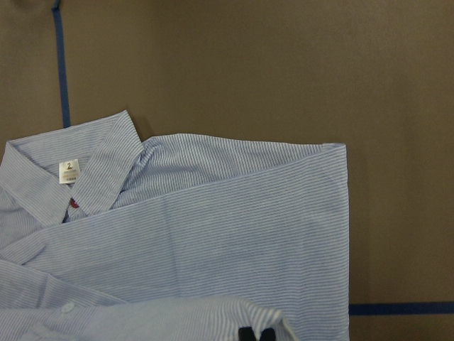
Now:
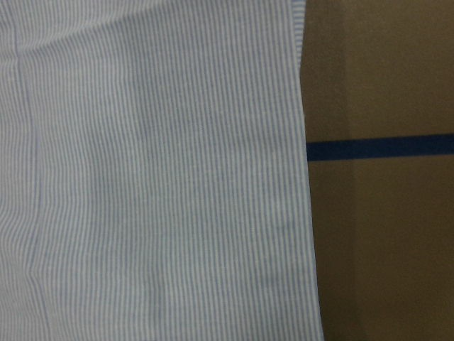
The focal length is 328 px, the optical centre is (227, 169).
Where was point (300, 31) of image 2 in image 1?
[349, 244]
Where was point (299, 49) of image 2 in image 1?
[349, 254]
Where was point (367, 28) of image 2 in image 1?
[388, 238]
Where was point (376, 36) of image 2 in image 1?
[394, 243]
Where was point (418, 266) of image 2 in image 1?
out of view
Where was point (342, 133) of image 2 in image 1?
[379, 299]
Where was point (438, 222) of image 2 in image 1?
out of view
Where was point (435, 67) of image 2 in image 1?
[431, 263]
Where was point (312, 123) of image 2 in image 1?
[360, 293]
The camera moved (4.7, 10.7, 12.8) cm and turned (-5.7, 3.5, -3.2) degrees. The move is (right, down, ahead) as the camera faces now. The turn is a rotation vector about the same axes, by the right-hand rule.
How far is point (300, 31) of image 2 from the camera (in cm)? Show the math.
Same point in image 1: (349, 244)
Lens distortion: small
Corrected for the turn = (349, 244) rotated by (5.7, -3.5, 3.2) degrees = (321, 215)
Disparity in y = 215 - 31 = 184 px
Pixels from centre = 215 - 169 = 46 px
Depth = (focal length * move down - pixels from centre * move ahead) / disparity = (328 * 10.7 - 46 * 12.8) / 184 = (3509.6 - 588.8) / 184 = 2920.8 / 184 = 15.9 cm
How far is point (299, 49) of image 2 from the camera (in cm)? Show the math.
Same point in image 1: (349, 254)
Lens distortion: small
Corrected for the turn = (349, 254) rotated by (5.7, -3.5, 3.2) degrees = (321, 224)
Disparity in y = 224 - 49 = 175 px
Pixels from centre = 224 - 169 = 55 px
Depth = (focal length * move down - pixels from centre * move ahead) / disparity = (328 * 10.7 - 55 * 12.8) / 175 = (3509.6 - 704) / 175 = 2805.6 / 175 = 16.0 cm
